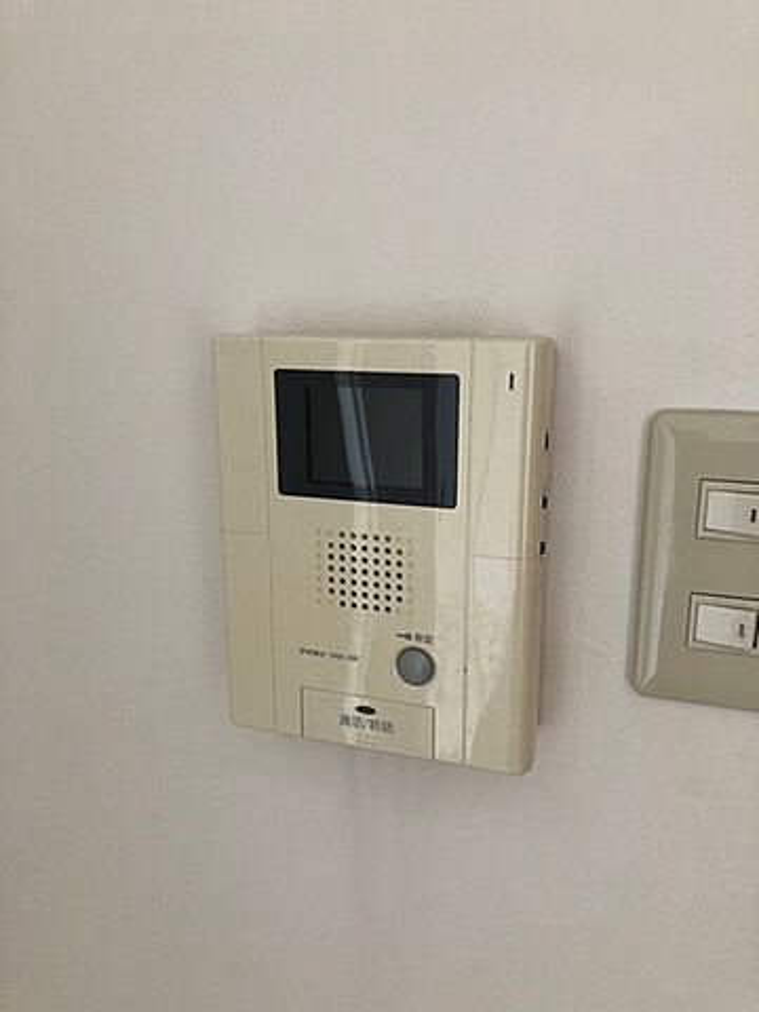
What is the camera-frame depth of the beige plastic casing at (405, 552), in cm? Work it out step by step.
Edge pixels: (389, 336), (389, 754)
True size parallel to the image plane ≈ 18.0 cm
Size in pixels = 754 − 336 = 418 px
Focal length ≈ 820 px
Depth = focal length × true size ÷ size in pixels = 820 × 18.0 ÷ 418 = 35.3 cm
